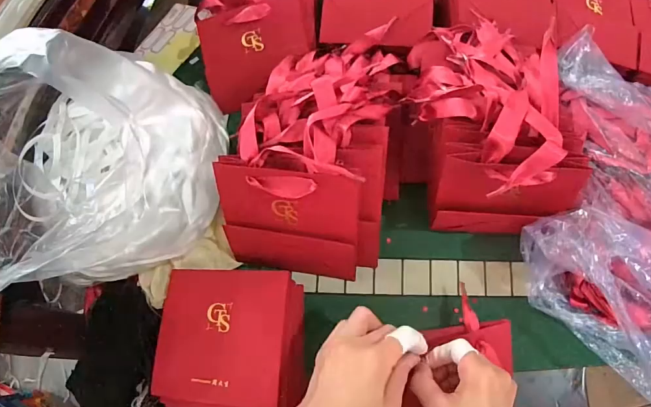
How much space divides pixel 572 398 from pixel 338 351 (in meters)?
0.285

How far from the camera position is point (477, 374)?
281 millimetres

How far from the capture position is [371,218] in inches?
15.59

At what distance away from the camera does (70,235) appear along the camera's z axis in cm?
27.4

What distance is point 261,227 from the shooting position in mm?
407

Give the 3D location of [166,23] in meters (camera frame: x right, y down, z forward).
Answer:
(-0.292, -0.328, 0.630)

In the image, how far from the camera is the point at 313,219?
0.386 meters

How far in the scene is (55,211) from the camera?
0.323 meters

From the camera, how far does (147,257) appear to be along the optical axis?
0.353 meters

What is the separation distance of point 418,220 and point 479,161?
0.427 feet

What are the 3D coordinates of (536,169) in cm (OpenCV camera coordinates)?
(16.8, -3.2, 29.2)

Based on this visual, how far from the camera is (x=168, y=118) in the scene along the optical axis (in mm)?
362

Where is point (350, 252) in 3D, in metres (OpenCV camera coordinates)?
(0.025, 0.050, 0.402)

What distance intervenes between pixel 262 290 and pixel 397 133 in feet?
0.763

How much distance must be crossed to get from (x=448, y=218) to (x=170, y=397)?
13.54 inches

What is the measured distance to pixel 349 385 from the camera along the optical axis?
0.917ft
